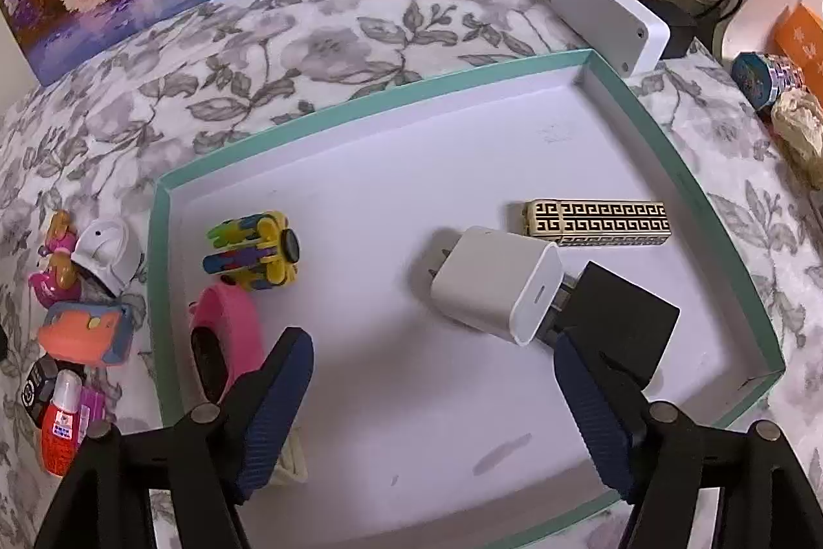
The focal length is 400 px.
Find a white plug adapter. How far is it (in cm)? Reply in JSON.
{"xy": [498, 282], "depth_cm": 15.4}
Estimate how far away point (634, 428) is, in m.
0.065
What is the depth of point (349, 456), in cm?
15.8
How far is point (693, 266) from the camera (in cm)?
19.0
